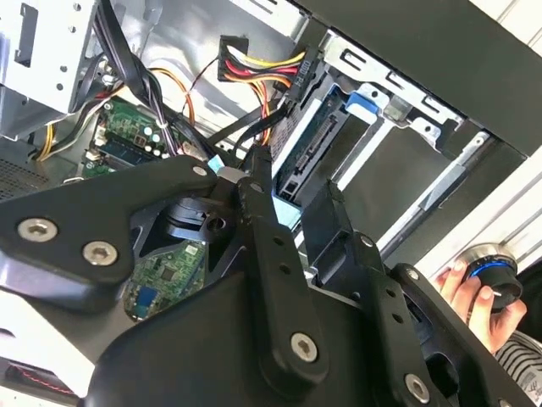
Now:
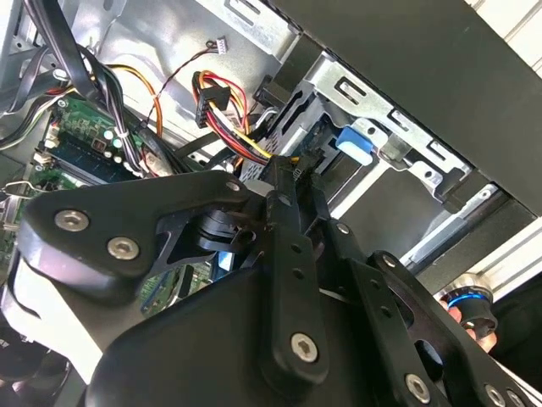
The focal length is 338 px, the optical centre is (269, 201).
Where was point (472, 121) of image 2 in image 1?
[457, 76]
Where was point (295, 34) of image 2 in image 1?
[305, 18]
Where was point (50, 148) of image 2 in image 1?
[99, 146]
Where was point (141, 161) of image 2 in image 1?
[179, 149]
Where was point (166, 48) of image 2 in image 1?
[193, 51]
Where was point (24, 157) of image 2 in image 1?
[76, 157]
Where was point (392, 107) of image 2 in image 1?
[389, 70]
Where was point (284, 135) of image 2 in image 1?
[302, 110]
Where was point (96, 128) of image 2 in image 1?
[136, 126]
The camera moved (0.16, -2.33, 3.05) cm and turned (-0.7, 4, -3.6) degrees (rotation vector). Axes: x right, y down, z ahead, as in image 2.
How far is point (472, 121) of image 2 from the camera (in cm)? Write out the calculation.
In image 1: (457, 76)
Lens distortion: small
Corrected for the turn = (457, 76) rotated by (0.7, -4, 3.6) degrees = (435, 87)
Disparity in x = 435 − 472 = -37 px
Pixels from centre = 435 − 269 = 166 px
Depth = (focal length × move right − pixels from centre × move ahead) ÷ disparity = (338 × 0.16 − 166 × 3.05) ÷ (-37) = (54.08 − 506.3) ÷ (-37) = -452.22 ÷ (-37) = 12.2 cm
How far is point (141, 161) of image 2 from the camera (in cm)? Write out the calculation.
In image 1: (179, 149)
Lens distortion: small
Corrected for the turn = (179, 149) rotated by (0.7, -4, 3.6) degrees = (157, 137)
Disparity in y = 137 − 161 = -24 px
Pixels from centre = 137 − 201 = -64 px
Depth = (focal length × move down − pixels from centre × move ahead) ÷ disparity = (338 × (-2.33) − (-64) × 3.05) ÷ (-24) = (-787.54 − (-195.2)) ÷ (-24) = -592.34 ÷ (-24) = 24.7 cm
